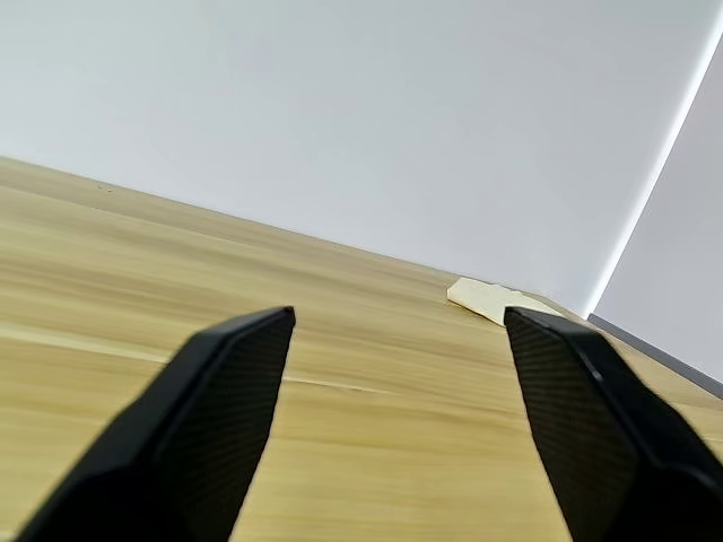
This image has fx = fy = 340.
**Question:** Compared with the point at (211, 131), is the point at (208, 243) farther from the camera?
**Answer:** No

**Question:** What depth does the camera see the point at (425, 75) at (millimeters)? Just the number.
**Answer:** 572

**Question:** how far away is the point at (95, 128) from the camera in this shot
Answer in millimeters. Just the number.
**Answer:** 532

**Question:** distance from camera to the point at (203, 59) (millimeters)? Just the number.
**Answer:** 521

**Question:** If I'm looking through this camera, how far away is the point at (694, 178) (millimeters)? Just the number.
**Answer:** 632

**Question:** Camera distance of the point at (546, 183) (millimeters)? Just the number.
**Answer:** 671

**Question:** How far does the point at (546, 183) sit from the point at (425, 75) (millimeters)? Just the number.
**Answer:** 310

